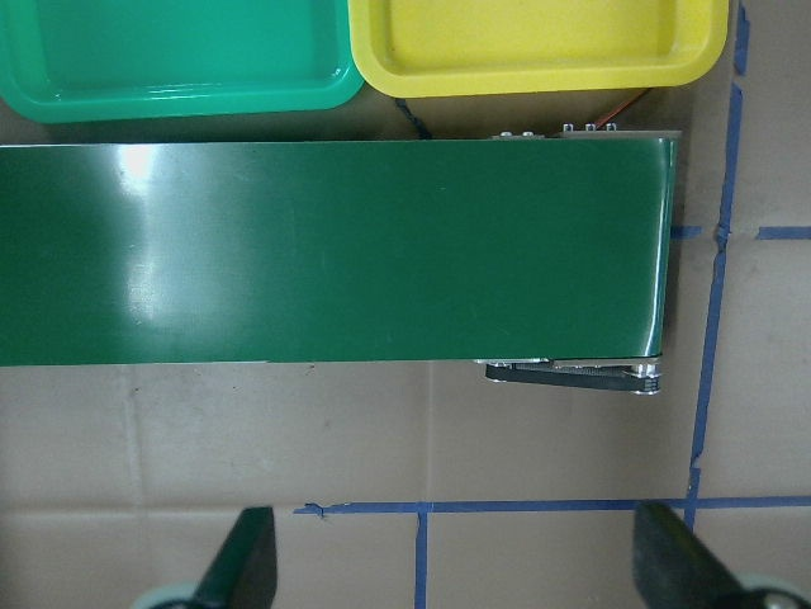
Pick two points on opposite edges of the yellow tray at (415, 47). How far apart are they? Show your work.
Actual size ~ 25.7 cm
Edges: (352, 48), (721, 48)
Apparent size = 721 - 352 = 369 px
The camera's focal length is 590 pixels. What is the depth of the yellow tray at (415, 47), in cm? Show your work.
Depth = focal length * actual size / apparent size = 590 * 25.7 / 369 = 41.1 cm
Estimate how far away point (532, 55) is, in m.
0.433
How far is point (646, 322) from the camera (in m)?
0.405
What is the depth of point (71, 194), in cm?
37.7
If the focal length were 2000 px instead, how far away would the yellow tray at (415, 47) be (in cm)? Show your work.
Depth = focal length * actual size / apparent size = 2000 * 25.7 / 369 = 139.3 cm
